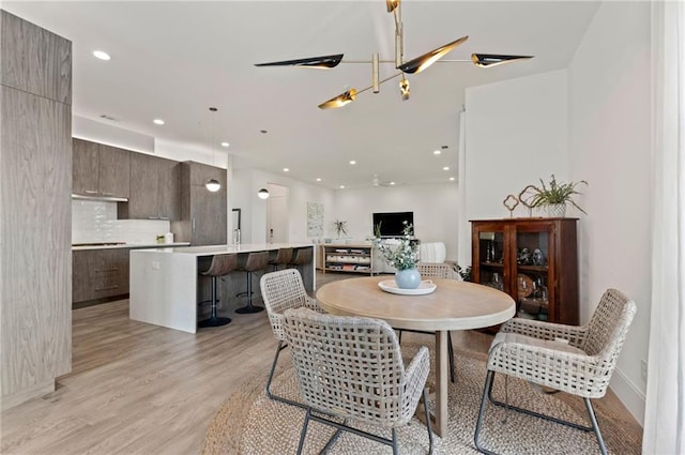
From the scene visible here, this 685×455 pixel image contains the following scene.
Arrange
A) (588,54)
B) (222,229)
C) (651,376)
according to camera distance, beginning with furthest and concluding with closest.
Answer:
(222,229) > (588,54) > (651,376)

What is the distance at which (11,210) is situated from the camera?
1853mm

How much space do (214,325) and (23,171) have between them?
219 cm

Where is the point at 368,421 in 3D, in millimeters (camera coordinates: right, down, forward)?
(100, 735, 1131)

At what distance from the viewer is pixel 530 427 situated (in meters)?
1.66

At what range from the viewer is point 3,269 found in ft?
5.96

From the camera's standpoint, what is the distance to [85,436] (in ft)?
5.24

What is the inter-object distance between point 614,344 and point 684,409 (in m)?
0.32

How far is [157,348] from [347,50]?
3.24 m

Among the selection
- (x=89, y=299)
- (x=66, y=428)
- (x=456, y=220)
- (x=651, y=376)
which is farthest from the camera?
(x=456, y=220)

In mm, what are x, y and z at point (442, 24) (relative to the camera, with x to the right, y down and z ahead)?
(780, -1585, 2322)

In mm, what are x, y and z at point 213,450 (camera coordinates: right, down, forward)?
(-643, 1111, 1486)

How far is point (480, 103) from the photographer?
340 centimetres

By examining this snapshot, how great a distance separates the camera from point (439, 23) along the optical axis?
7.58ft

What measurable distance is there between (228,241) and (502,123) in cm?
573

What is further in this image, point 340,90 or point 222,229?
point 222,229

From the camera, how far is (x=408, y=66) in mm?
1649

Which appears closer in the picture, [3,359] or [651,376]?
[651,376]

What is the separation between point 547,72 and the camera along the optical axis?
3061 millimetres

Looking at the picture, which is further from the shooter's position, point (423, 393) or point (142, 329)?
point (142, 329)

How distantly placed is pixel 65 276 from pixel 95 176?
124 inches

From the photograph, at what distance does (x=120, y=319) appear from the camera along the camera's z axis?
3.67 metres

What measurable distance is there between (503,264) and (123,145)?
5.76m
